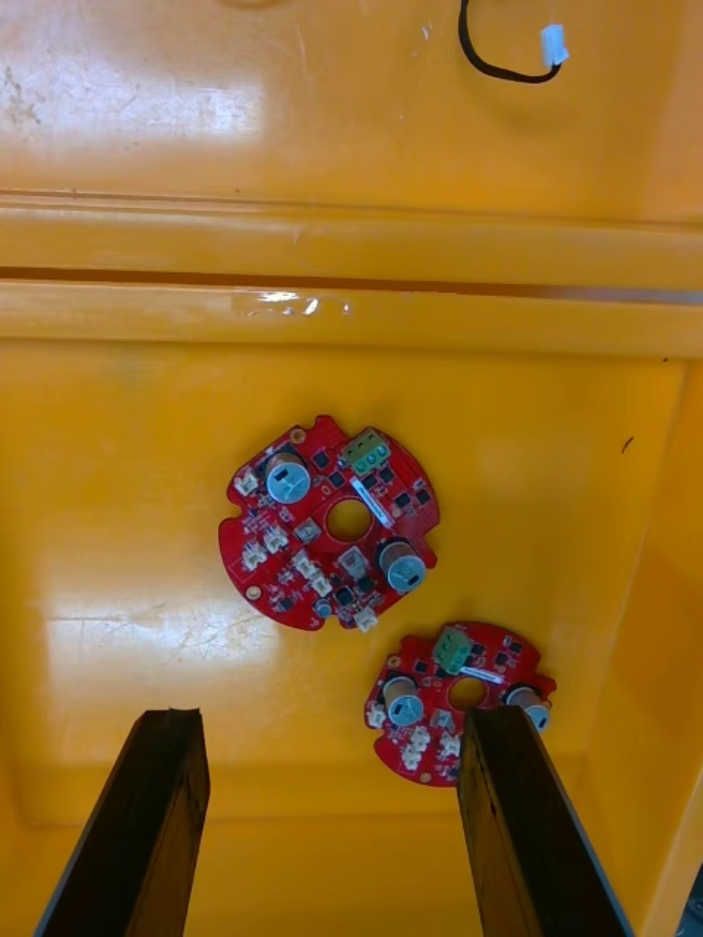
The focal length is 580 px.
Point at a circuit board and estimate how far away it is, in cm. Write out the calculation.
Location: (281, 548)
Edges: (246, 599), (410, 456)
Span in the image = √((410 - 246)² + (599 - 456)²) = 218 px
Real span ≈ 9.1 cm
Distance from the camera = focal length · real span / span in the image = 580 · 9.1 / 218 = 24.2 cm
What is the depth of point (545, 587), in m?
0.266
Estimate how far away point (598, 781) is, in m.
0.297
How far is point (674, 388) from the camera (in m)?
0.235
